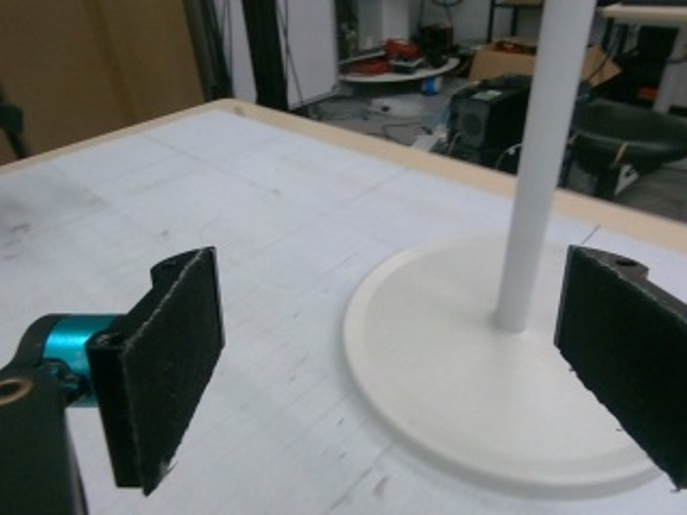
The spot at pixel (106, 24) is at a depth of 165.7 cm.
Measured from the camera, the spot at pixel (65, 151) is 71.0 cm away.
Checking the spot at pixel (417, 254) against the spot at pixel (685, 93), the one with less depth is the spot at pixel (417, 254).
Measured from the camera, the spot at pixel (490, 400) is 23.9 cm away.
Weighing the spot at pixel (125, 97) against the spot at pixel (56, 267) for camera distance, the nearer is the spot at pixel (56, 267).
